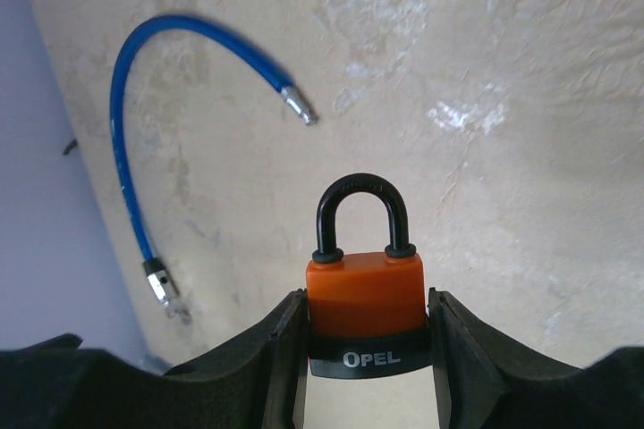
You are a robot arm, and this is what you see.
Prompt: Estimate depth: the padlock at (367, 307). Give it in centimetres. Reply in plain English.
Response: The distance from the camera to the padlock at (367, 307) is 13.4 cm.

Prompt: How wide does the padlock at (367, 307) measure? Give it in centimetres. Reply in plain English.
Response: Edge to edge, the padlock at (367, 307) spans 4.0 cm.

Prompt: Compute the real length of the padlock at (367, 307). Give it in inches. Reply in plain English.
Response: The true length of the padlock at (367, 307), not its pixel size, is 2.8 in.

